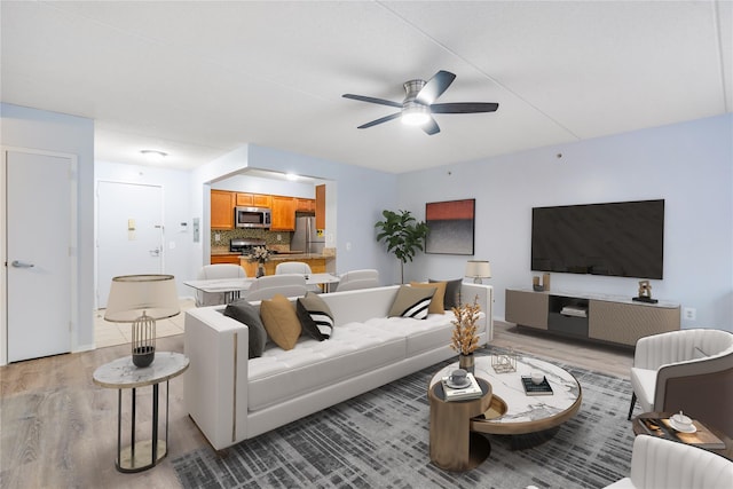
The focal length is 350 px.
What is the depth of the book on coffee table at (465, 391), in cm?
199.8
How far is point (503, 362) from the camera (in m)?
2.65
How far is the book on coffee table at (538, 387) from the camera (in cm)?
227.1
